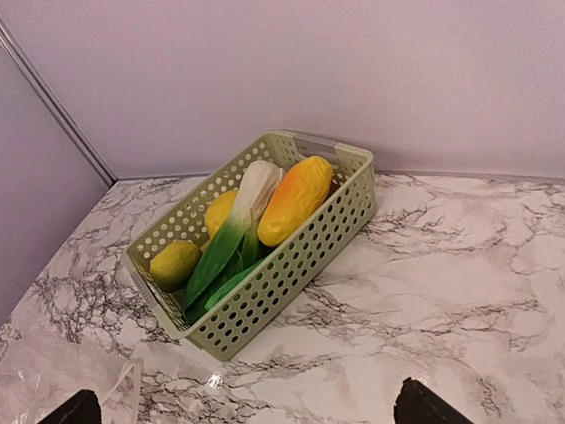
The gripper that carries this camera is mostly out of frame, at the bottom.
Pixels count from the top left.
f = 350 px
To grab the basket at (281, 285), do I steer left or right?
right
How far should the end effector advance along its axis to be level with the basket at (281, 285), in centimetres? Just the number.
23.8
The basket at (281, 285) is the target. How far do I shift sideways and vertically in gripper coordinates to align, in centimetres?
right by 4.1 and down by 11.4
